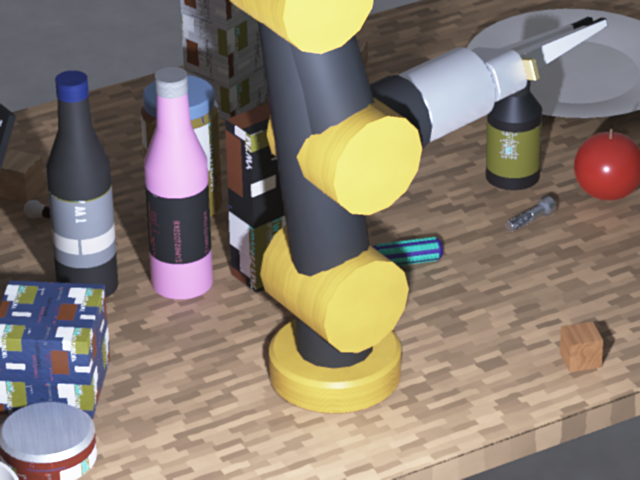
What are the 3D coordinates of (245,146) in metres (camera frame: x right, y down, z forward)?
(-0.070, -0.087, 2.405)

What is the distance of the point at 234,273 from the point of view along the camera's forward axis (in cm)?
250.8

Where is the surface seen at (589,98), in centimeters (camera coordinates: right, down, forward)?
(29.1, -15.3, 278.2)

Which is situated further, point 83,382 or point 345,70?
point 83,382

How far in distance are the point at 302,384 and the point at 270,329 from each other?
0.136 meters

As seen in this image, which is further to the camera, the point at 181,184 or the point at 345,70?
the point at 181,184

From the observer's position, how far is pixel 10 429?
88.78 inches

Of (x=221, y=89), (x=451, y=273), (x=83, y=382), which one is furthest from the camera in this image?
(x=221, y=89)

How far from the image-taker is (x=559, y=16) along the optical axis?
9.571 ft

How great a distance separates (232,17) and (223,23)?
11mm

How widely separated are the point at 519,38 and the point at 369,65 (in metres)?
0.174

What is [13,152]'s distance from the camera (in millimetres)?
2643

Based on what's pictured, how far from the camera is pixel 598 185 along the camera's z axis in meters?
2.584

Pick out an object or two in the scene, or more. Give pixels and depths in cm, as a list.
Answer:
- block (581, 346): 235.9 cm
- bottle (177, 195): 241.7 cm

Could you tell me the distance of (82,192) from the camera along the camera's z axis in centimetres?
241.1

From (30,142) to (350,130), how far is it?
66.8cm

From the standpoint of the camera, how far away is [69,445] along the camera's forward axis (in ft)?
7.331

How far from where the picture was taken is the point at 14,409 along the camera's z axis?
232.6cm
